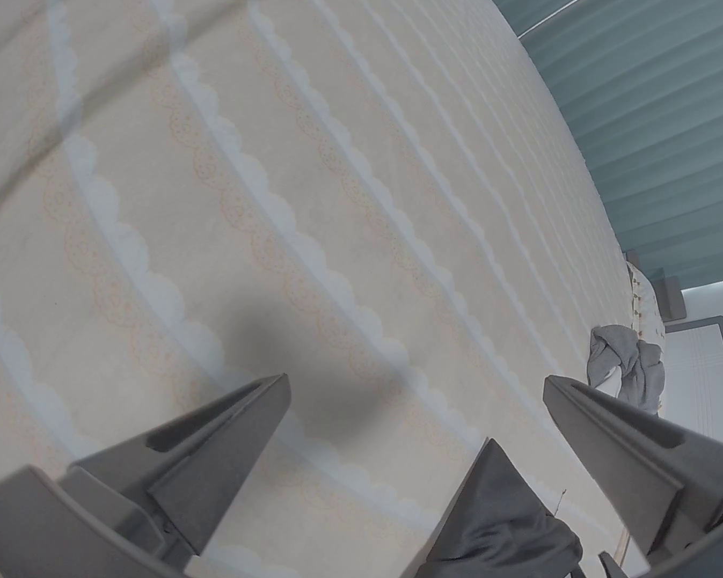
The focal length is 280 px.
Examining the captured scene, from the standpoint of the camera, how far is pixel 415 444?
0.18m

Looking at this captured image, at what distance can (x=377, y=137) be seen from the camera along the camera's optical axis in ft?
0.68

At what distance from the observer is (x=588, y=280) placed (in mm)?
476

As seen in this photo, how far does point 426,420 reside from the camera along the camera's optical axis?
193 millimetres

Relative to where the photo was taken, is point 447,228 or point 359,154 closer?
point 359,154

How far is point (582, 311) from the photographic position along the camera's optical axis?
0.42 m

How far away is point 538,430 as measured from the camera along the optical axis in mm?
274

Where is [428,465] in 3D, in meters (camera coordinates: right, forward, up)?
(0.044, 0.187, -0.132)

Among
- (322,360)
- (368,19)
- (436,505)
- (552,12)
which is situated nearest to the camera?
(322,360)

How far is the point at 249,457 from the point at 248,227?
0.11 meters

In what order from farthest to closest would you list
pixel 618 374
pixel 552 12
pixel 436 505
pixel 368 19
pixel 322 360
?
pixel 552 12, pixel 618 374, pixel 368 19, pixel 436 505, pixel 322 360

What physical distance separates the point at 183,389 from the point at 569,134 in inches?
47.13

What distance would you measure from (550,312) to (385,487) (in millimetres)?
312

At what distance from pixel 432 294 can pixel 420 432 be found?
0.10 m

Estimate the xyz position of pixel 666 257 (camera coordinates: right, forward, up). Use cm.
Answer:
(172.2, 100.1, 11.2)

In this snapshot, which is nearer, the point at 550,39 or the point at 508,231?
the point at 508,231

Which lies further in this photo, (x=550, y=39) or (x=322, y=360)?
(x=550, y=39)

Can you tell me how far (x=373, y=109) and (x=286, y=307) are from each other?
177 mm

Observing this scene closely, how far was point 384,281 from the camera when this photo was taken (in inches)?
7.53

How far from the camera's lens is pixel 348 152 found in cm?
19.0

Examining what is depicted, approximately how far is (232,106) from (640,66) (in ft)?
5.13

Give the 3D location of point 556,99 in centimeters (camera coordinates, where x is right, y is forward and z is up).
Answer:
(91.8, 93.3, 90.5)

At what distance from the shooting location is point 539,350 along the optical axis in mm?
298
